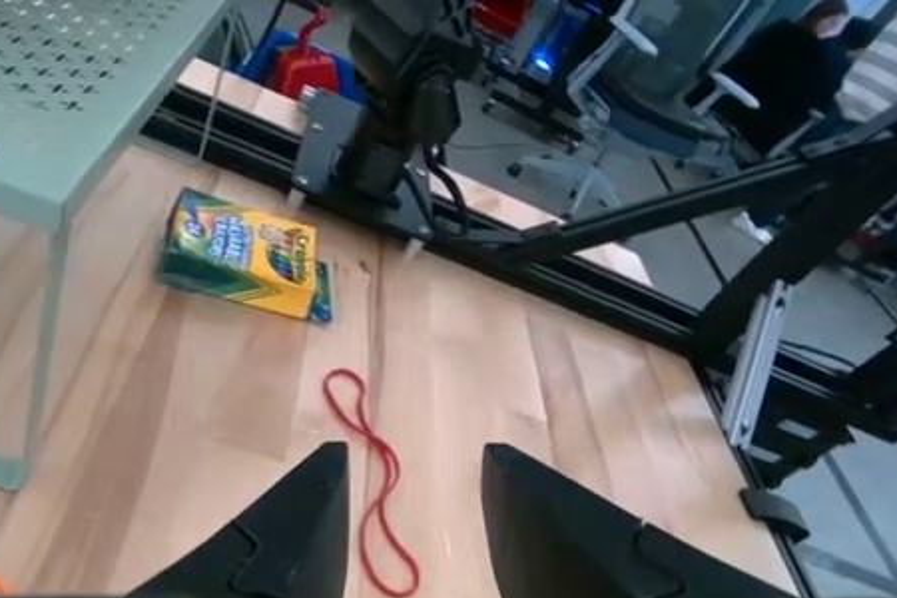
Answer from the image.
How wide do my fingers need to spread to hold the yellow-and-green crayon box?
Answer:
3.8 inches
